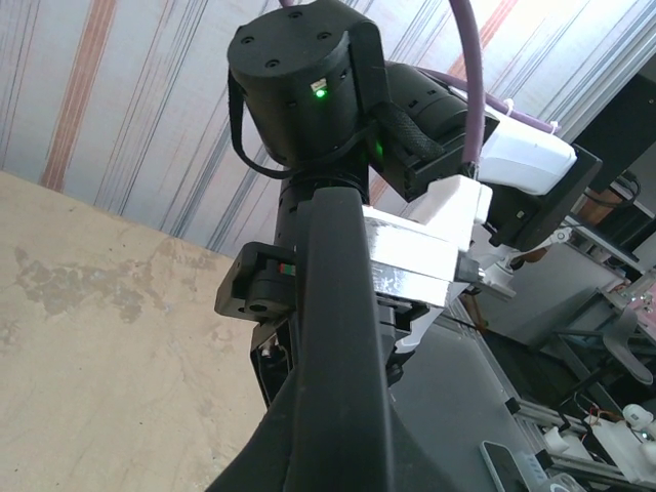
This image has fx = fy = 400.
From the lens, point column 103, row 16 is about 56.8 centimetres away.
Point column 81, row 110 has a depth from the camera of 63.0 centimetres.
Given point column 575, row 334 and point column 202, row 149, the farther one from the lens is point column 575, row 334.
Looking at point column 519, row 82 and point column 162, row 59, the one further back is point column 519, row 82.
The estimated depth of point column 295, row 119 from the camera is 19.8 centimetres.
